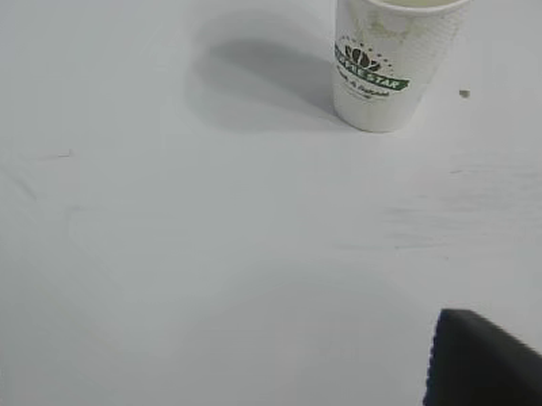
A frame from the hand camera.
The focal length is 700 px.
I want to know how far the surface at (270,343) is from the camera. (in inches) 15.7 inches
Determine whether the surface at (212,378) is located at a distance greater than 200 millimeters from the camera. yep
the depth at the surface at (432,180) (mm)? 470 millimeters
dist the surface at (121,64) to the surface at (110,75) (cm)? 1.3 centimeters
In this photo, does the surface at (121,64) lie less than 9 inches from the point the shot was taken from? nope
